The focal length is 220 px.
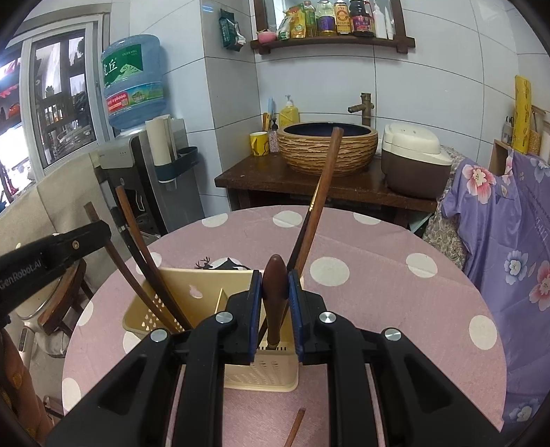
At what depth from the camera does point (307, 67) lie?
32.19 inches

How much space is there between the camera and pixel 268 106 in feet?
3.217

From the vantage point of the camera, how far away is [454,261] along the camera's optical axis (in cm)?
51.1

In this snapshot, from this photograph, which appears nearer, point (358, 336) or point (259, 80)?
point (358, 336)

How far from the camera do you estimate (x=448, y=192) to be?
51.2 cm

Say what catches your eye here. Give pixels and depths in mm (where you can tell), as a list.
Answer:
- holder [265,373]: 153 mm
- spoon [274,286]: 112 mm
- loose stick [294,429]
- long brown chopstick [324,178]: 138 mm

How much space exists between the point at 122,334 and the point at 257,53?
3.985ft

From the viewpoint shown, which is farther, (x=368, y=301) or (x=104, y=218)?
(x=104, y=218)

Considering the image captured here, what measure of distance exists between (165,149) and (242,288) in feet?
2.107

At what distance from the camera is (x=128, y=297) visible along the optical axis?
0.329 metres

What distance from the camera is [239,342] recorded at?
0.214 ft

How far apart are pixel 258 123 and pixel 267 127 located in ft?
0.224

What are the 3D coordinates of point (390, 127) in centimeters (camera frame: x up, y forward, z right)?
(30.0, 55.2, 35.9)

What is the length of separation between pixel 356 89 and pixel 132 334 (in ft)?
3.741

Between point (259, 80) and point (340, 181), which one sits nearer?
point (340, 181)

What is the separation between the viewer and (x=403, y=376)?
1.64 inches

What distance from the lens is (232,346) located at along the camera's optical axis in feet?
0.209

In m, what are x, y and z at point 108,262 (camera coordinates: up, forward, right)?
(-0.196, 0.818, -0.829)
